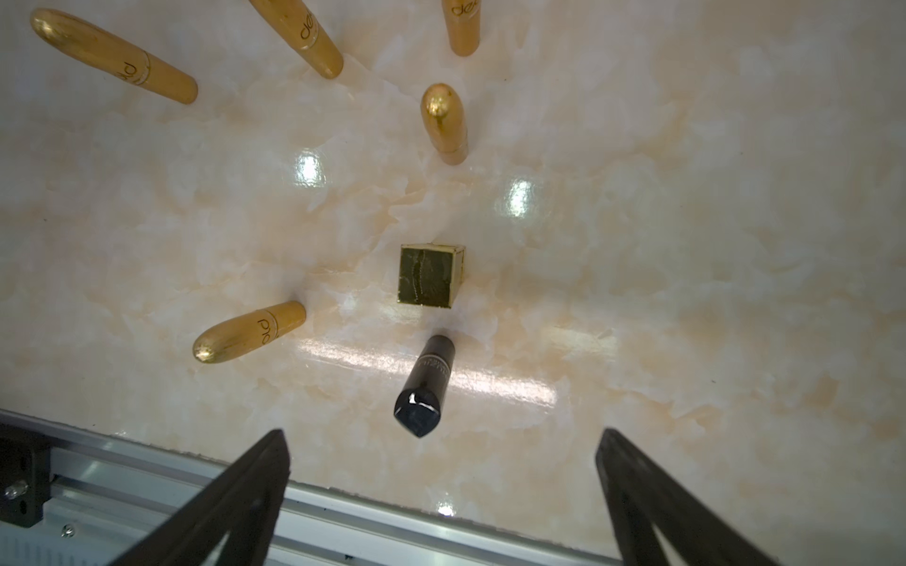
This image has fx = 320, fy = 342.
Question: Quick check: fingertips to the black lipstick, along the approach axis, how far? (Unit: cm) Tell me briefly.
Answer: Estimated 4.6 centimeters.

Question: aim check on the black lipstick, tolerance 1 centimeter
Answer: no

